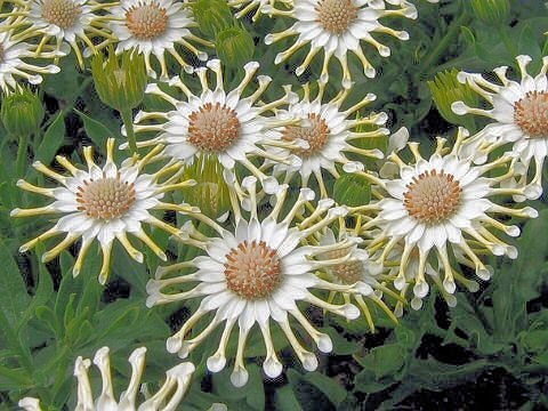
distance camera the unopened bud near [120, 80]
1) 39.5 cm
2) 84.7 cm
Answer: 1
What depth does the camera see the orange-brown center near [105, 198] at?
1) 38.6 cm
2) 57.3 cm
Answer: 1
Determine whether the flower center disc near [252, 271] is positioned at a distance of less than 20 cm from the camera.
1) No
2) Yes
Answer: 1
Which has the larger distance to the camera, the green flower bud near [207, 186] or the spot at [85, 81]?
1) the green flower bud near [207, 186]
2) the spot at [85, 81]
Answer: 2
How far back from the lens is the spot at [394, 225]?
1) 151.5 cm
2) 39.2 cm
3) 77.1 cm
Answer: 2
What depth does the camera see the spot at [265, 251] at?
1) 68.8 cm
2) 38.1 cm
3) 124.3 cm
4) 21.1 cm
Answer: 2
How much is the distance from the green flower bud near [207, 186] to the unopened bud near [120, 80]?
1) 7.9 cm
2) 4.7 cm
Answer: 2
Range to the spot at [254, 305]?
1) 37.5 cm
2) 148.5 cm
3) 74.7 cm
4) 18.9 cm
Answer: 1
